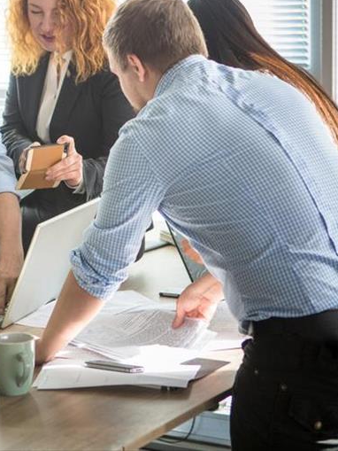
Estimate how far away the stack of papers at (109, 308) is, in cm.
256.4
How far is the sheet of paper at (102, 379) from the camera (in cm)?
201.6
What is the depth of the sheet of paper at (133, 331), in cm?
233.2
